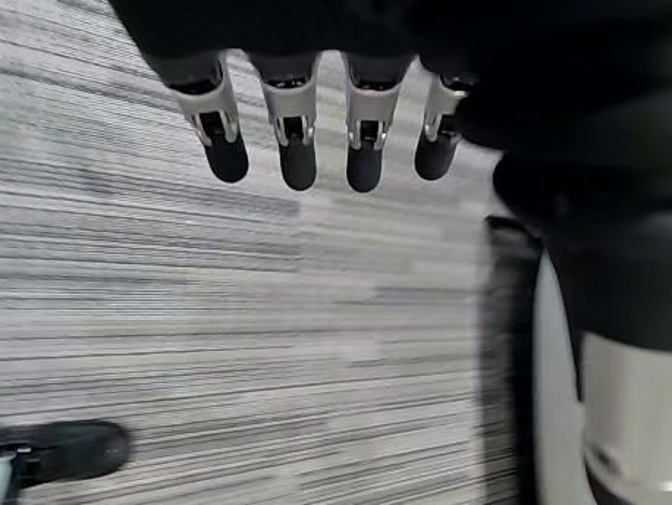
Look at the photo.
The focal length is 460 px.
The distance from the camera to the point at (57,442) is 0.529 meters.
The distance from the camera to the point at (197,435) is 0.612 meters.
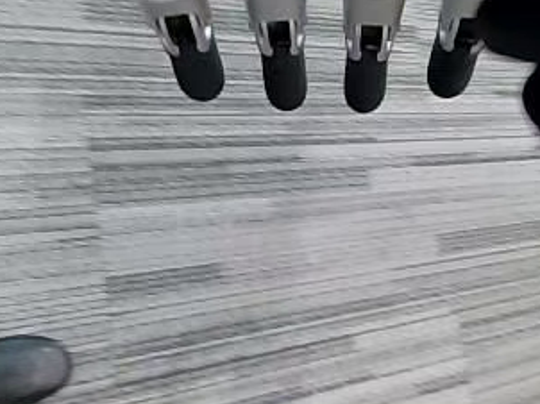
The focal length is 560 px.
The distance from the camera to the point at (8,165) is 0.606 meters.
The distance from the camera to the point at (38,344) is 0.575 meters.
